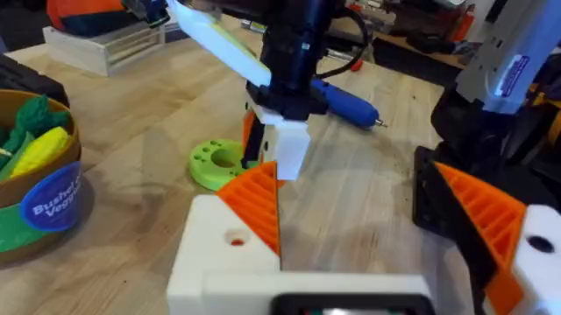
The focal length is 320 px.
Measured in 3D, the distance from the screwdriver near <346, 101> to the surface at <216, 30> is 36.1 cm.
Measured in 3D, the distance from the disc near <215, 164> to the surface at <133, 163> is 10.1 cm.
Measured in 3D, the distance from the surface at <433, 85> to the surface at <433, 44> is 105.0 cm.
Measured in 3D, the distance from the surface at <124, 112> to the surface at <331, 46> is 112.5 cm.
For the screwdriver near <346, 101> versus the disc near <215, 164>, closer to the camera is the disc.
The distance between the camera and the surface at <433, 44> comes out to 172.1 cm.
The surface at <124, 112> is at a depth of 47.3 cm.
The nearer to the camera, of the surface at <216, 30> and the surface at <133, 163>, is the surface at <216, 30>.
